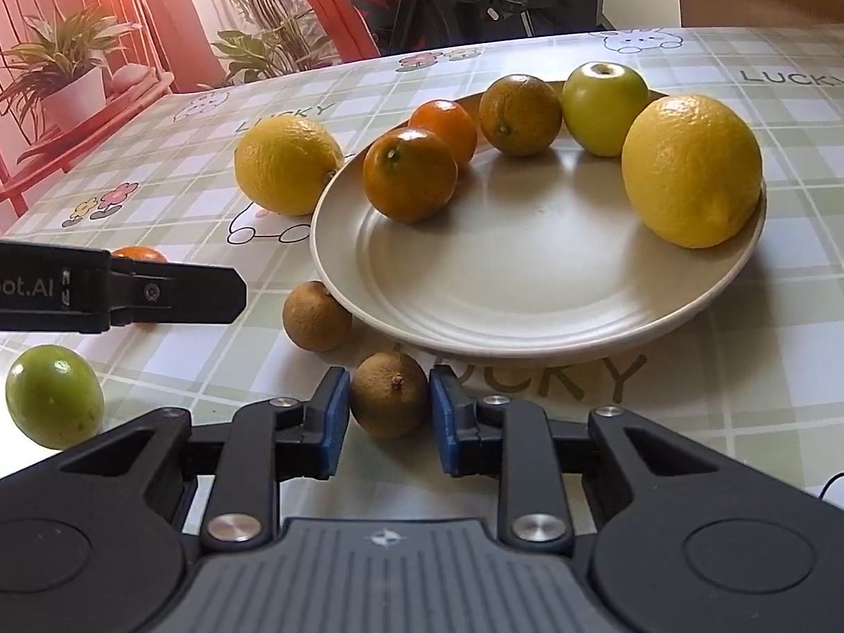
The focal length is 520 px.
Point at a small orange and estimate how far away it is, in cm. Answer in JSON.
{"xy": [410, 173], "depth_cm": 21.8}
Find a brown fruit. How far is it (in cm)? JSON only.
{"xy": [390, 402], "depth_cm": 12.4}
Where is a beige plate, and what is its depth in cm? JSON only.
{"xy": [541, 267], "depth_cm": 19.9}
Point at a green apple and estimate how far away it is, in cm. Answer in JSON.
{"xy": [603, 98], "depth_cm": 22.0}
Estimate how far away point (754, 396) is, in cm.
12.7
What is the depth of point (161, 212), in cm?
34.9
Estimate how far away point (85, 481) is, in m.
0.06
